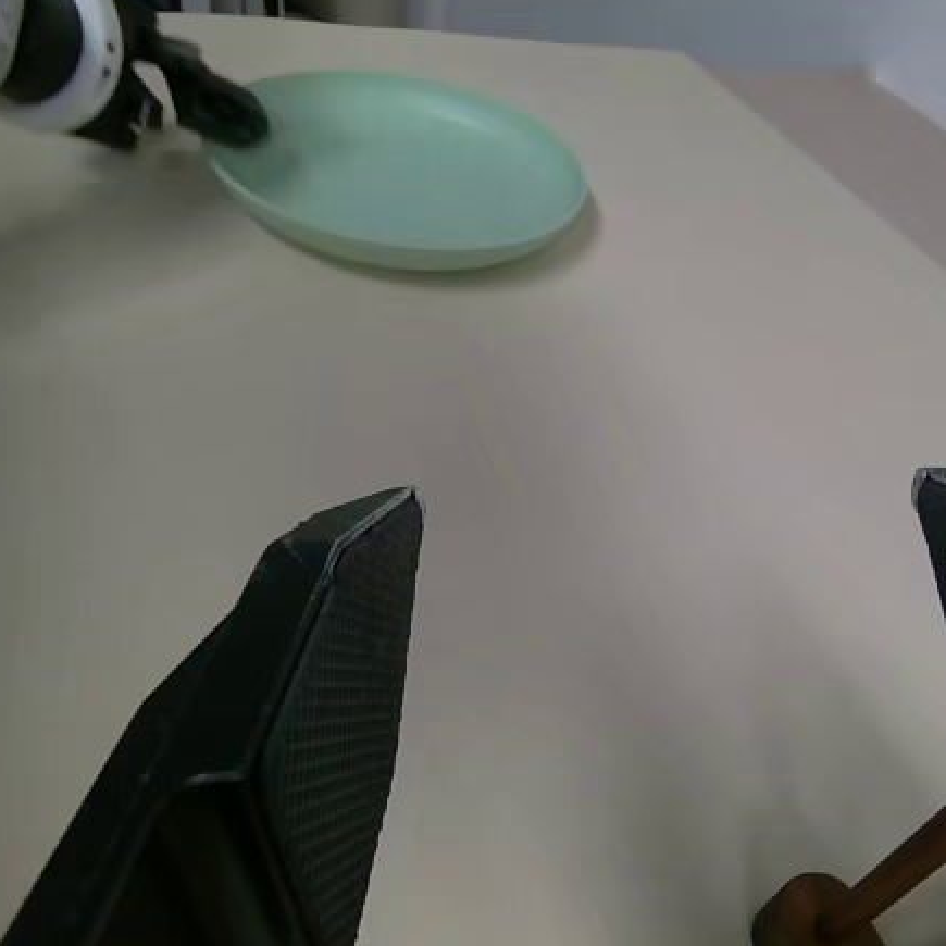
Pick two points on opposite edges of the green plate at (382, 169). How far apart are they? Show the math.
Real size ≈ 17.3 cm
Opposite edges: (251, 148), (584, 203)
Size in pixels = sqrt((584 - 251)^2 + (203 - 148)^2) = 338 px
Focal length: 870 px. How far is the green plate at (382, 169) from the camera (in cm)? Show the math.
Depth = focal length * real size / size in pixels = 870 * 17.3 / 338 = 44.5 cm
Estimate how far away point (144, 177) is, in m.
0.407
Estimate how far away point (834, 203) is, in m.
0.581
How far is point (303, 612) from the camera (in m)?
0.068
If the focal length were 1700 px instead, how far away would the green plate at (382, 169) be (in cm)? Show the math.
Depth = focal length * real size / size in pixels = 1700 * 17.3 / 338 = 87.0 cm
